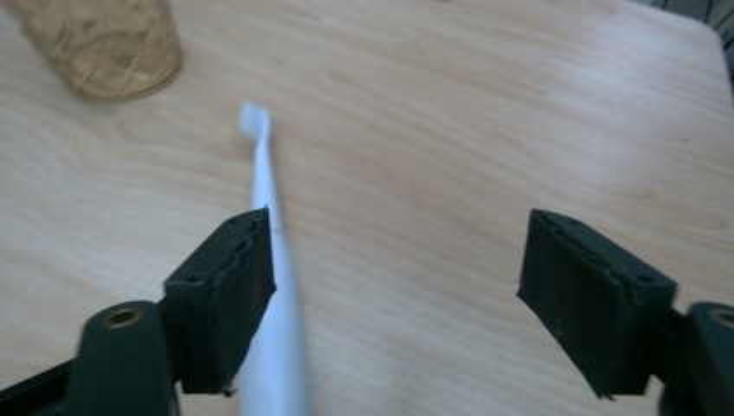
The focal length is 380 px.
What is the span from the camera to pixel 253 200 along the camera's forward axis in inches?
7.46

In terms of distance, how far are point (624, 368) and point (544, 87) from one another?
0.247 m

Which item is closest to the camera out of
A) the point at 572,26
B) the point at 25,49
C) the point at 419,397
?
the point at 419,397

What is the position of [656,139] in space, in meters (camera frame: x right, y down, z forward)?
(0.197, -0.046, 0.253)

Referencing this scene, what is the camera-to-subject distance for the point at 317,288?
0.171 metres

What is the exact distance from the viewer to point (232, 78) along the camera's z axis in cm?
24.1

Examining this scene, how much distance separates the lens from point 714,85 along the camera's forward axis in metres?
0.294

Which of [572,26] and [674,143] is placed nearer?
[674,143]

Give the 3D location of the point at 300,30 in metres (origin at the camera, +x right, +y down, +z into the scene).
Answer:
(-0.049, -0.130, 0.276)

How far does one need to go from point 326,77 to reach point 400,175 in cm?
9.2

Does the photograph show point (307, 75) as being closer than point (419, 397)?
No

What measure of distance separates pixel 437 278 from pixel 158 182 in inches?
5.86

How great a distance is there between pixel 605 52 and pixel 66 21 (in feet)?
1.183

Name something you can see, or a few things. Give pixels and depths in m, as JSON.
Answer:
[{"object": "toothbrush", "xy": [263, 174], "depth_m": 0.194}, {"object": "mug", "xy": [106, 42], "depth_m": 0.190}]

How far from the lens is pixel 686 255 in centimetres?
20.4

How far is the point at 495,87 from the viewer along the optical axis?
26.4 centimetres

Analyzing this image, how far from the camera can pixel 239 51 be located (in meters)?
0.256

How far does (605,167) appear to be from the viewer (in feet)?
0.764
